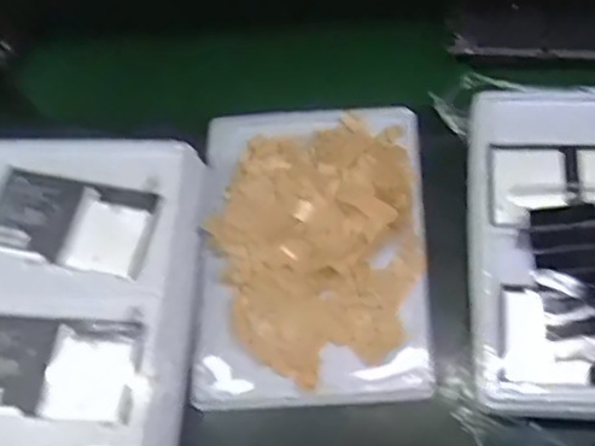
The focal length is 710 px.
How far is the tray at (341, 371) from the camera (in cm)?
79.2
